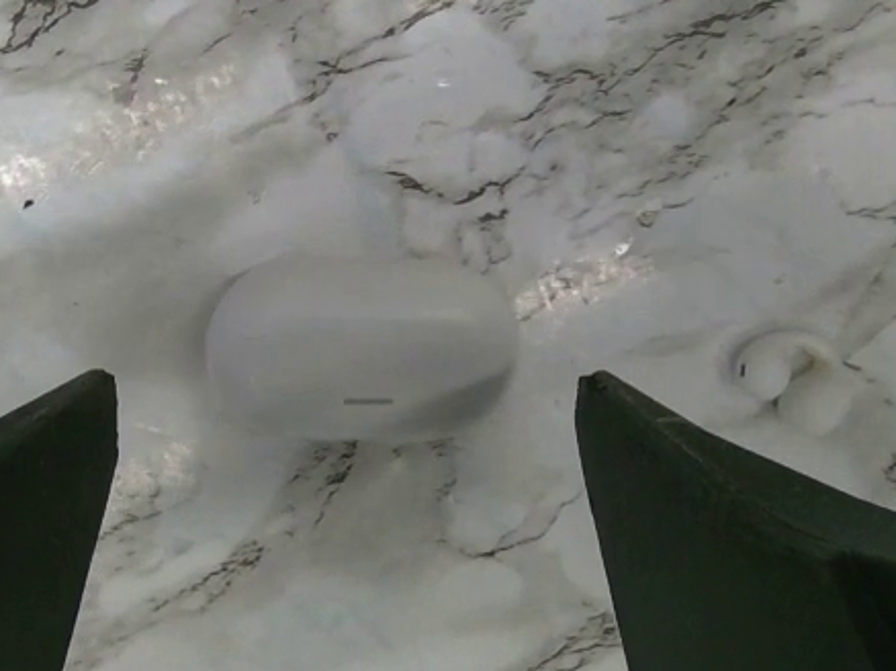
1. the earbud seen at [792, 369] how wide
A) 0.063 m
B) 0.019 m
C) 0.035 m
B)
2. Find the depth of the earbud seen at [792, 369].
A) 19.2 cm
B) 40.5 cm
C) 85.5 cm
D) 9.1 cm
A)
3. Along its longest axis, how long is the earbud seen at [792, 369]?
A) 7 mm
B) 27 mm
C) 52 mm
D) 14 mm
B)
